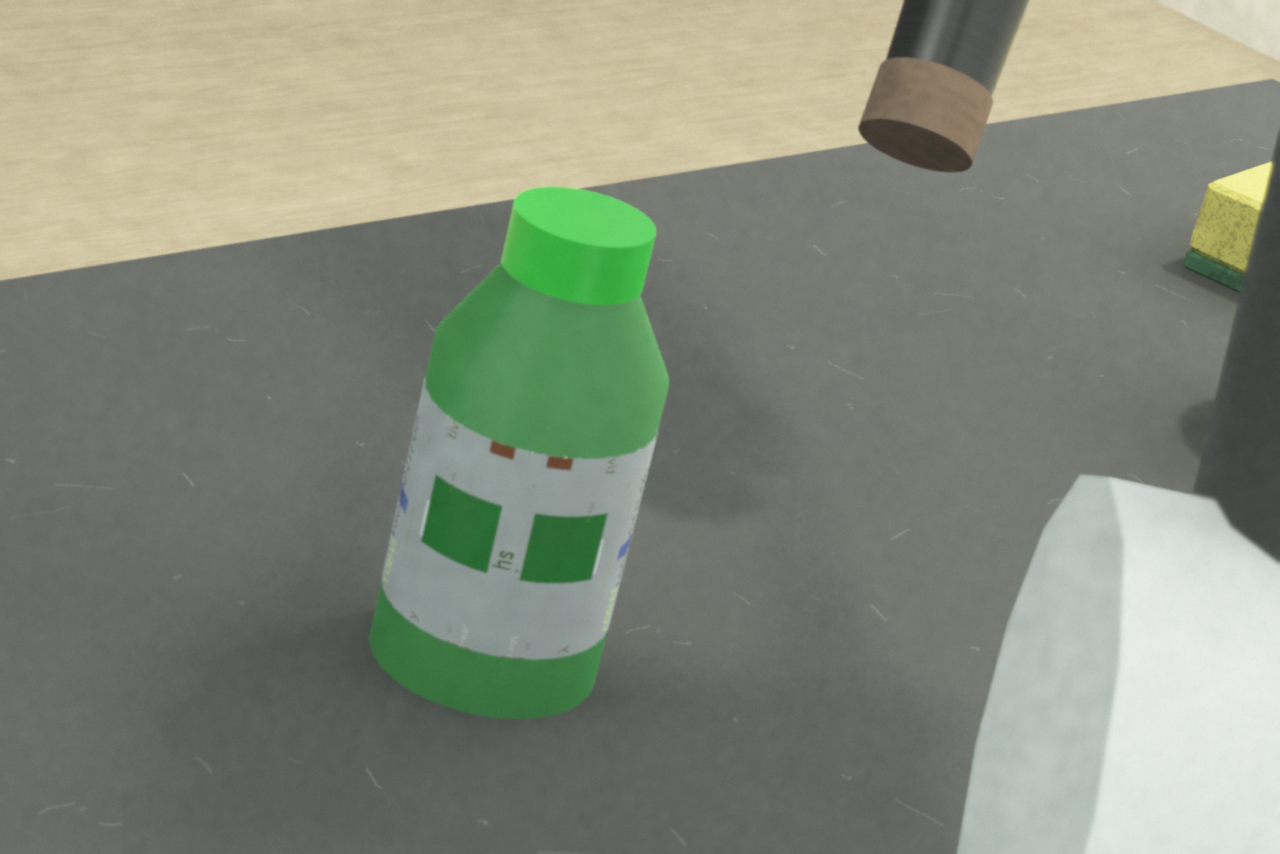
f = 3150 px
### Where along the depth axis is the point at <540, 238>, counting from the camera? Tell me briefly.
64.0 centimetres.

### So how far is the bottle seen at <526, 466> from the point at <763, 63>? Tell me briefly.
The distance is about 284.8 centimetres.

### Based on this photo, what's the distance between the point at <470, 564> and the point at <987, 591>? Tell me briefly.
Estimated: 17.2 centimetres.

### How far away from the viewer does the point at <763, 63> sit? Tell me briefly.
Around 346.1 centimetres.

